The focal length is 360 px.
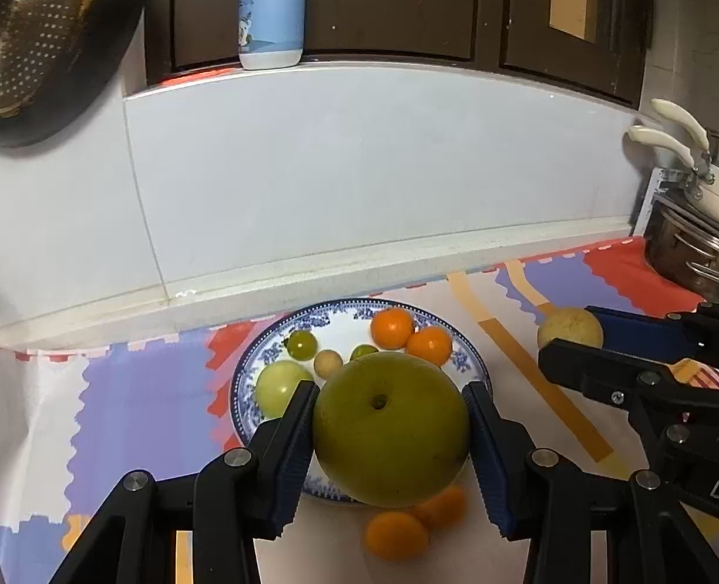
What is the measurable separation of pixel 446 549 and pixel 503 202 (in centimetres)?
37.7

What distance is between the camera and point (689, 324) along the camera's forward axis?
10.2 centimetres

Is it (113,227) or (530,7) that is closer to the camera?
(113,227)

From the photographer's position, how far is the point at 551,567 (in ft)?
0.13

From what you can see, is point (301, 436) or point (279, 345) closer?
point (301, 436)

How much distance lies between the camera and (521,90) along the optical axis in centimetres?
32.6

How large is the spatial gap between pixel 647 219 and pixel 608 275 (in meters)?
0.17

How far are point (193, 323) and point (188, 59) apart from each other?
0.27 metres

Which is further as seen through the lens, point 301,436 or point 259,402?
point 259,402

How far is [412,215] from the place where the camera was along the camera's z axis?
14.98 inches

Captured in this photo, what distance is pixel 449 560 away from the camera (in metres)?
0.18

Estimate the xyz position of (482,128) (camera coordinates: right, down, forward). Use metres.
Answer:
(0.129, -0.176, 0.344)

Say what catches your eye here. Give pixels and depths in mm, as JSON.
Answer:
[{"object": "blue-and-white plate", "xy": [247, 368], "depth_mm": 304}, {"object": "large green pear", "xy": [391, 429], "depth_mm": 87}]

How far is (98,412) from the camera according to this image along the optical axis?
26.5 centimetres

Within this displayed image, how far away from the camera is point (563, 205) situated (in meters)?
0.44

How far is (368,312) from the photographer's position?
0.37 meters

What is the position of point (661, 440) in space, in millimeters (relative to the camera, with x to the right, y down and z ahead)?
(78, 39, 64)

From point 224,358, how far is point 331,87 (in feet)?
0.88
